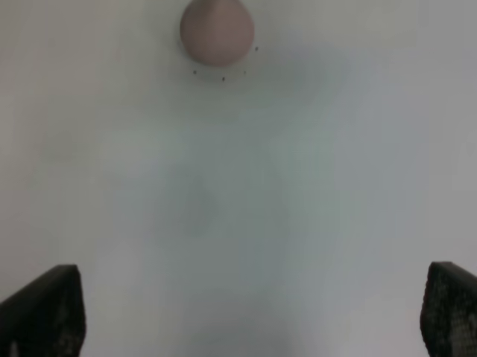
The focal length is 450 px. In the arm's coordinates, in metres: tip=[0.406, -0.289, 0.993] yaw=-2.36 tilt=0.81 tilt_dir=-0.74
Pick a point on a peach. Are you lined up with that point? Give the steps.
Peach: at (217, 32)
Going straight down, the gripper lands at: (248, 349)
Error right in the image ≈ -0.023 m
Error up in the image ≈ 0.257 m
Image right, in the arm's axes = (cos(yaw), sin(yaw)) = (cos(-2.36), sin(-2.36)) = (-0.710, -0.704)
Image up, in the arm's axes = (-sin(yaw), cos(yaw)) = (0.704, -0.710)
Move = error right × image right + error up × image up = -0.023 × (-0.710, -0.704) + 0.257 × (0.704, -0.710) = (0.197, -0.166) m
Goal = tip + move = (0.406, -0.289) + (0.197, -0.166) = (0.603, -0.455) m
Length of the move = √(0.197² + (-0.166)²) = 0.258 m
Lined up (within 0.02 m)? 0.258 ≥ 0.02, so no
